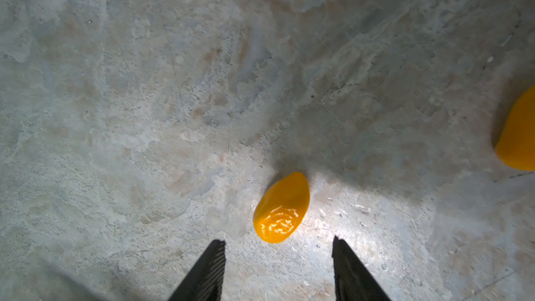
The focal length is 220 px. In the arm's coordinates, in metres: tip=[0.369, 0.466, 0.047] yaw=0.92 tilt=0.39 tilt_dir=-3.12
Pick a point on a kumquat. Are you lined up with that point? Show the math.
Kumquat: at (281, 208)
Where the gripper would land: (283, 227)
Error right in the image ≈ -0.001 m
Error up in the image ≈ 0.009 m
Image right, in the arm's axes = (cos(yaw), sin(yaw)) = (cos(0.92), sin(0.92)) = (0.606, 0.796)
Image up, in the arm's axes = (-sin(yaw), cos(yaw)) = (-0.796, 0.606)
Move = error right × image right + error up × image up = -0.001 × (0.606, 0.796) + 0.009 × (-0.796, 0.606) = (-0.008, 0.005) m
Goal = tip + move = (0.369, 0.466) + (-0.008, 0.005) = (0.361, 0.471) m
Distance to move = √((-0.008)² + 0.005²) = 0.009 m
Lined up (within 0.02 m)? 0.009 < 0.02, so yes
